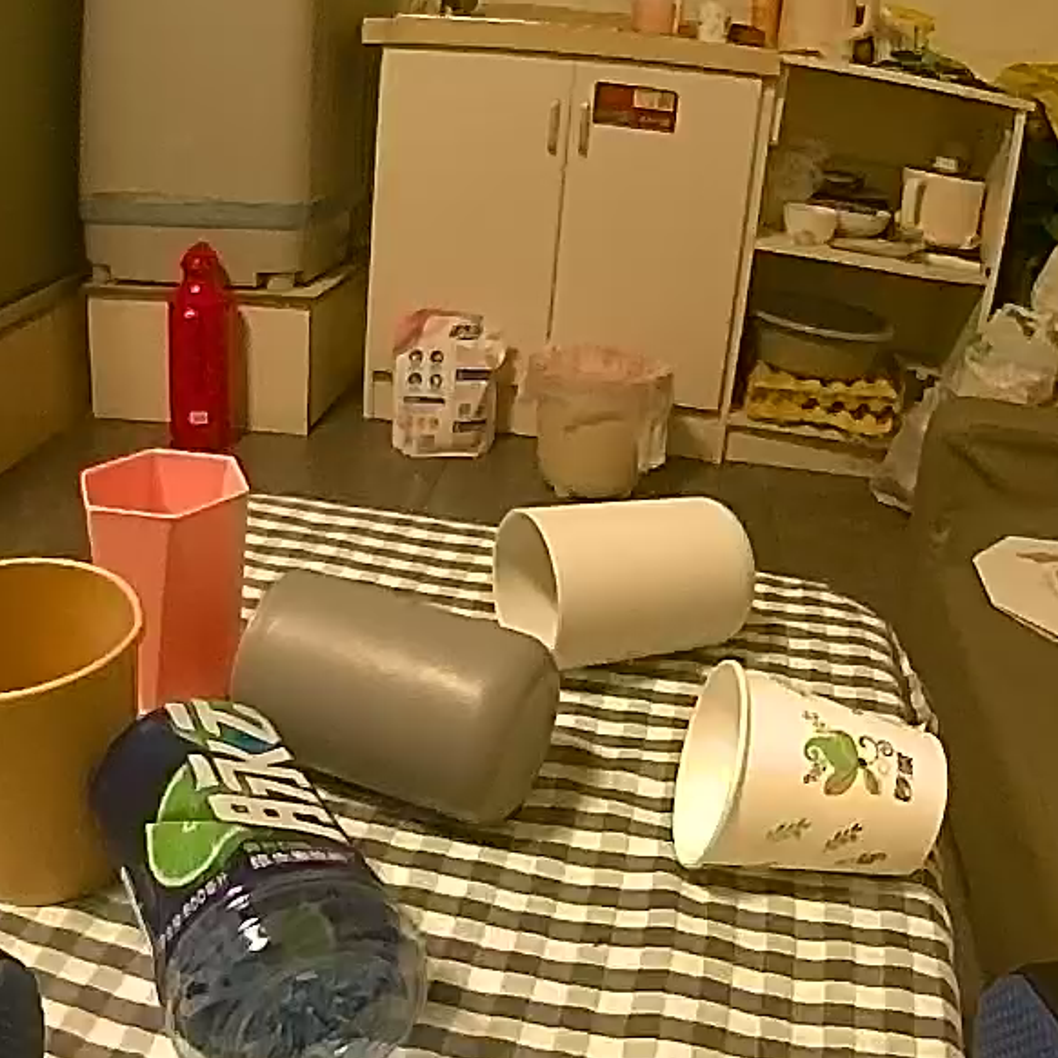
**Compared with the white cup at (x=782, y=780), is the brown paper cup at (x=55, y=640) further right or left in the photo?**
Left.

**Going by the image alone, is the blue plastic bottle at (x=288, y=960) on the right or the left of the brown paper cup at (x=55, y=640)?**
Right.

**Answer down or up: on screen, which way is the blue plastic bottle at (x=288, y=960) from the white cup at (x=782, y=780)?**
Down.

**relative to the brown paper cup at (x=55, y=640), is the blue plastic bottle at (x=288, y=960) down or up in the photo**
Down.

